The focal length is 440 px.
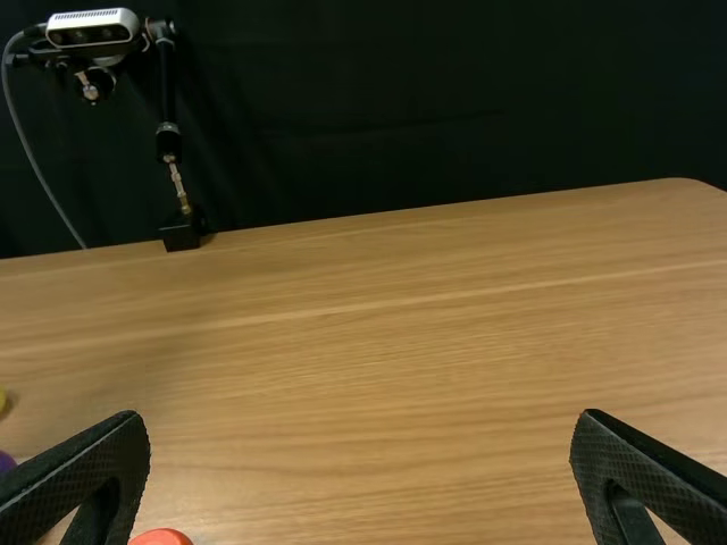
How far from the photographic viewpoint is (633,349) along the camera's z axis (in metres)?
0.330

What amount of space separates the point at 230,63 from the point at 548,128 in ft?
1.578

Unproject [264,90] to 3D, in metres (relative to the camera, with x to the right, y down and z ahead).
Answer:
(-0.134, -0.269, 0.639)

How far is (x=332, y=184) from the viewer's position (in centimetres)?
70.9

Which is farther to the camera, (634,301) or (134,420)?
(634,301)

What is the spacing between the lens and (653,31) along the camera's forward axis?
0.609 m

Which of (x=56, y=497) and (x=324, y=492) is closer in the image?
(x=56, y=497)

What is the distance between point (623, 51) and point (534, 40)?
0.131 meters

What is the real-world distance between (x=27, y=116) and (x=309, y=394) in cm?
63.1

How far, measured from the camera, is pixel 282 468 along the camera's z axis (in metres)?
0.276

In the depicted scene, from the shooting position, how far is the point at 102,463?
0.080 metres

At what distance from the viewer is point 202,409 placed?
32.9 cm

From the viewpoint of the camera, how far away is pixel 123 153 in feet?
2.196

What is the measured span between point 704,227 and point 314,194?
516 mm

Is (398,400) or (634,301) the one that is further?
(634,301)

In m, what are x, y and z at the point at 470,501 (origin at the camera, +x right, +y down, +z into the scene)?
(0.063, 0.126, 0.243)

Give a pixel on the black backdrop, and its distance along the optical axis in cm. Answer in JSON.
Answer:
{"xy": [398, 114], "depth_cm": 65.7}

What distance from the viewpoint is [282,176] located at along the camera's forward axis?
2.304ft
